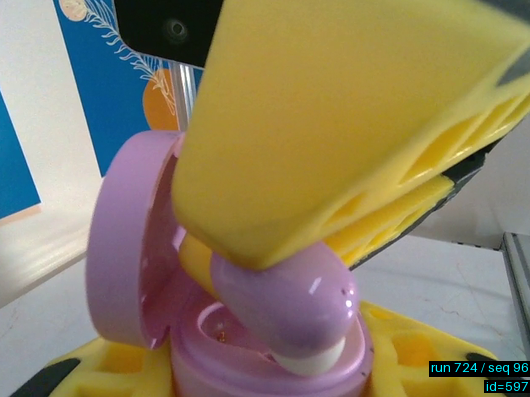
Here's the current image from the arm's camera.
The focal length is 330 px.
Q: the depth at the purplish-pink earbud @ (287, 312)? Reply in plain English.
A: The purplish-pink earbud @ (287, 312) lies at roughly 1.5 inches from the camera.
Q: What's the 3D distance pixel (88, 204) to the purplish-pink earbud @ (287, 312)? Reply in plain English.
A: Measured in 3D, the distance from pixel (88, 204) to the purplish-pink earbud @ (287, 312) is 28.0 inches.
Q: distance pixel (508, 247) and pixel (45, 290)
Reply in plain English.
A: Pixel (508, 247) and pixel (45, 290) are 32.1 inches apart.
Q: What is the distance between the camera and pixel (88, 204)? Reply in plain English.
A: The range from the camera to pixel (88, 204) is 25.8 inches.
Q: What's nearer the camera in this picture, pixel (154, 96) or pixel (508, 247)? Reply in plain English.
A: For pixel (154, 96) versus pixel (508, 247), closer to the camera is pixel (508, 247).
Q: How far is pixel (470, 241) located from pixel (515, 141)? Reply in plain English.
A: Measured in 3D, the distance from pixel (470, 241) to pixel (515, 141) is 8.5 inches.
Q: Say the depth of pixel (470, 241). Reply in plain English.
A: The z-distance from the camera to pixel (470, 241) is 26.6 inches.
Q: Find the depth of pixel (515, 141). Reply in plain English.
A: Pixel (515, 141) appears at a camera distance of 22.6 inches.
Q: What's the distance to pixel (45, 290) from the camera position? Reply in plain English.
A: The camera is separated from pixel (45, 290) by 21.8 inches.
